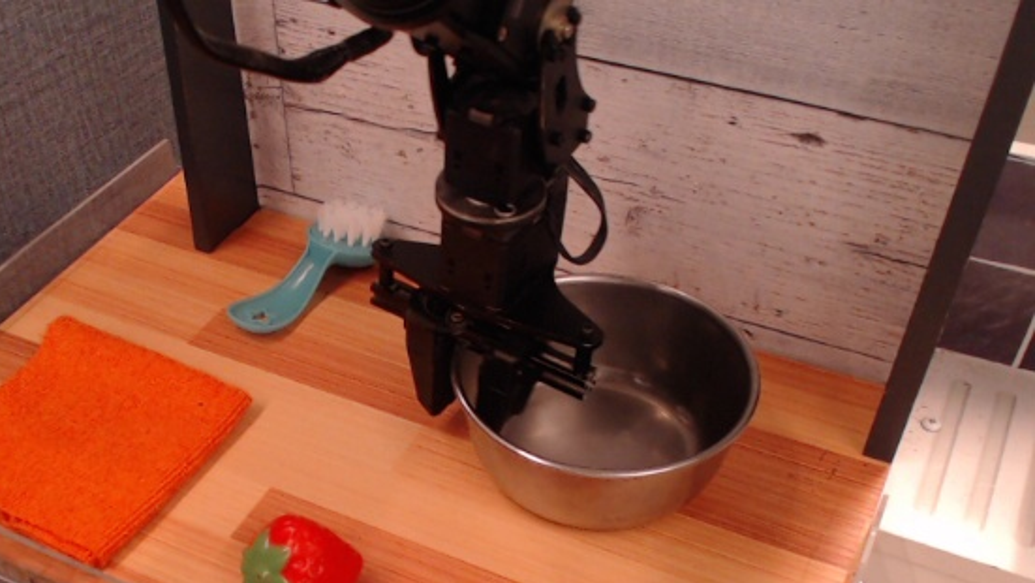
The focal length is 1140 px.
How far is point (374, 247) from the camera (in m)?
0.46
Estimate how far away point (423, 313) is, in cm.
45.0
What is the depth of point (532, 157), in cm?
39.1
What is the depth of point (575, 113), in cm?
39.1
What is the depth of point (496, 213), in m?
0.40
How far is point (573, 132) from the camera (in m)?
0.40
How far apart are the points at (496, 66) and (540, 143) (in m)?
0.04
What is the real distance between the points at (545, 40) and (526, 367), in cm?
13.2
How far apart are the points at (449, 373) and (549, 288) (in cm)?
6.4
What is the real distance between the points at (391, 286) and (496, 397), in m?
0.07
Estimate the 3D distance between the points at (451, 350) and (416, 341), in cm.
2.1
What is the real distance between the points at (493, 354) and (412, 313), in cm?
3.8
